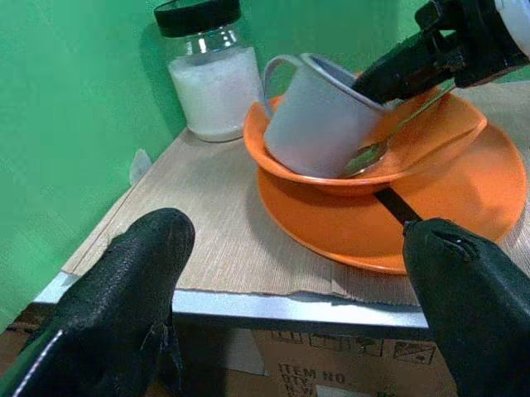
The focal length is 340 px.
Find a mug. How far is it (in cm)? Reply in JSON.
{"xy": [319, 126], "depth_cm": 24.3}
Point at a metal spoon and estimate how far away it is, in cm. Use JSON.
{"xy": [368, 156], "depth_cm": 30.5}
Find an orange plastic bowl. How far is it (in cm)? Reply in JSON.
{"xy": [445, 128], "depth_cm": 27.4}
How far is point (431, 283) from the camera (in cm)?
8.3
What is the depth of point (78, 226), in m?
0.31
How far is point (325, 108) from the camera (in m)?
0.24
